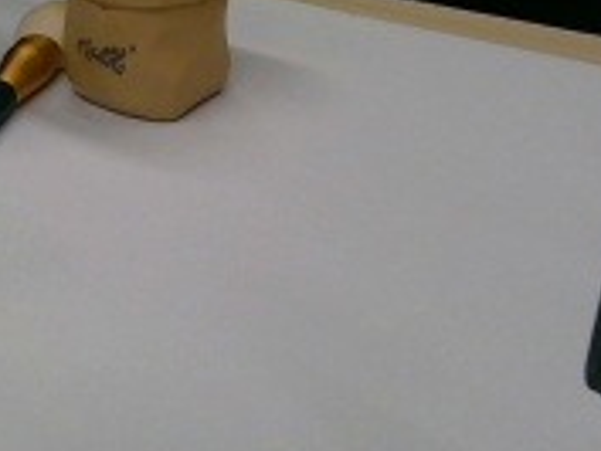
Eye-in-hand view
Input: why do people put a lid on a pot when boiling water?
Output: The lid traps heat so the water boils faster.
Input: Depth of the pouch at 147,18 from the viewer (metres)?
Output: 0.323 meters
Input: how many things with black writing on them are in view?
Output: just one
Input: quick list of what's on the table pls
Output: tan bag-like container, gold and dark-handled object, pale rounded object
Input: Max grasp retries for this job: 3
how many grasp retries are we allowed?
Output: 3 retries
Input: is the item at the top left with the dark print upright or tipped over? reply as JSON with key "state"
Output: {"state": "upright"}
Input: Can you tell how far the point at 106,18 is from the camera (metres)?
Output: 0.326 meters
